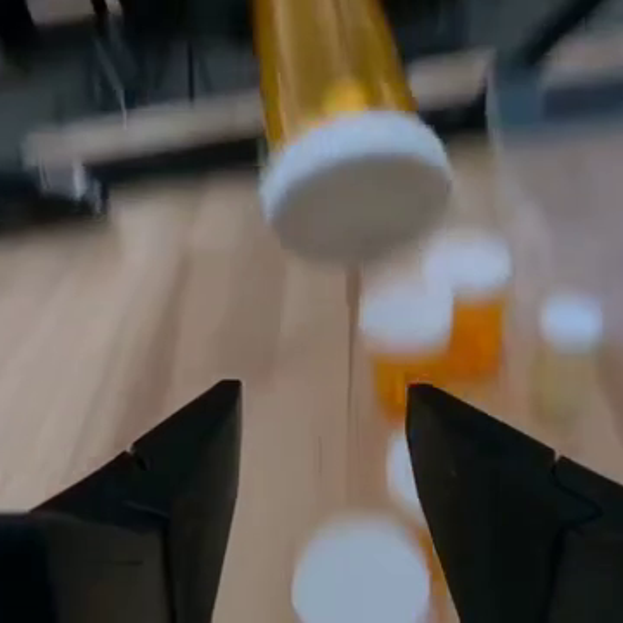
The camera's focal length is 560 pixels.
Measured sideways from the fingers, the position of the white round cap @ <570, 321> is 12 centimetres right.
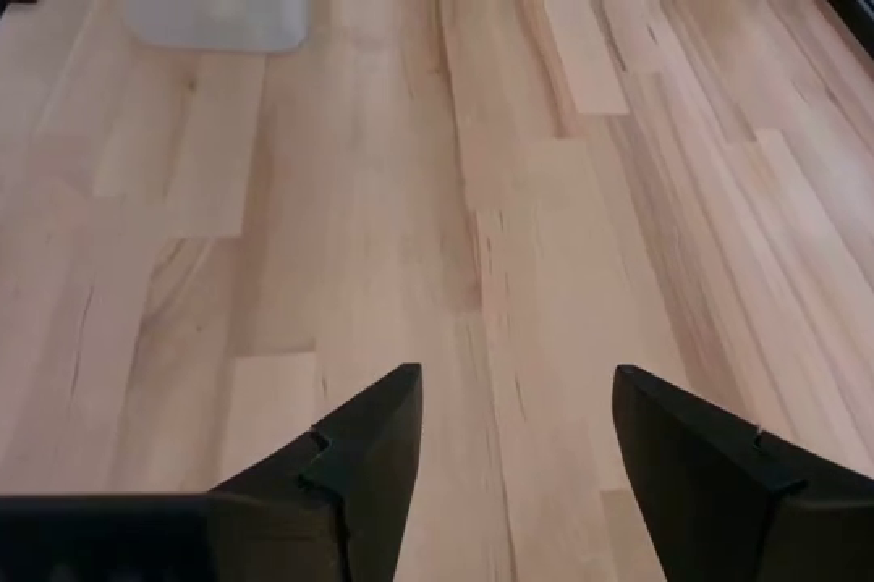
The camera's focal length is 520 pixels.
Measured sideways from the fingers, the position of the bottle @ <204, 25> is 21 centimetres left.
